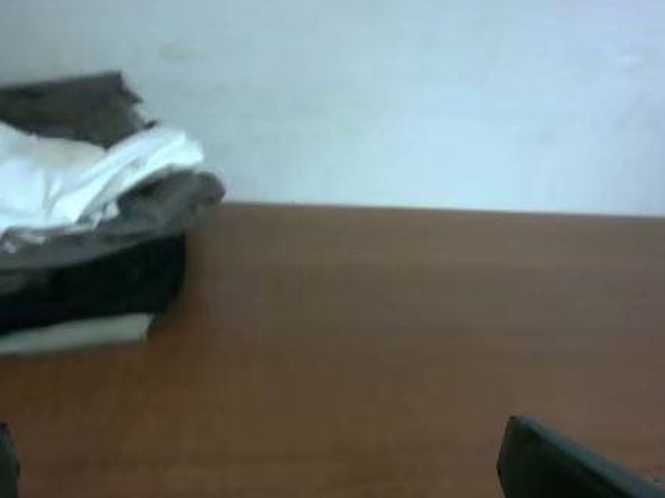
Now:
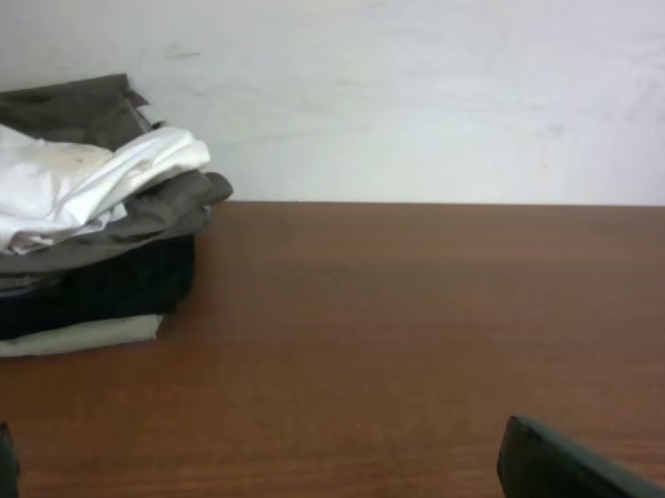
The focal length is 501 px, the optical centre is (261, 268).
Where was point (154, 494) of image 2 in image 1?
[141, 494]
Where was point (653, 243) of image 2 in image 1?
[640, 252]
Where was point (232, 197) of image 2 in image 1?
[225, 197]
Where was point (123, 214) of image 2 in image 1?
[115, 213]
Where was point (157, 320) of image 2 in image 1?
[147, 319]
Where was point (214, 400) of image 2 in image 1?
[203, 401]
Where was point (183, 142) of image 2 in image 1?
[177, 142]
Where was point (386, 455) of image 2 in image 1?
[374, 459]
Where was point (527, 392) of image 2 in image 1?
[515, 398]
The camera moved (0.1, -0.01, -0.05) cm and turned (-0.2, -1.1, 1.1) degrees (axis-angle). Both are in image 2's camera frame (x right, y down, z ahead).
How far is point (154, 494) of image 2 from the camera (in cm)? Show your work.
Same point in image 1: (141, 494)
Lens distortion: small
With the camera's turn undone = (141, 494) rotated by (0.2, 1.1, -1.1) degrees = (156, 493)
Parallax in x = 156 - 154 = 2 px, too small to triangulate
Estimated depth ≈ 27.5 cm
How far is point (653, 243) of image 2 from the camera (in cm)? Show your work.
Same point in image 1: (640, 252)
Lens distortion: small
With the camera's turn undone = (640, 252) rotated by (0.2, 1.1, -1.1) degrees = (655, 243)
Parallax in x = 655 - 653 = 2 px, too small to triangulate
Estimated depth ≈ 57.3 cm
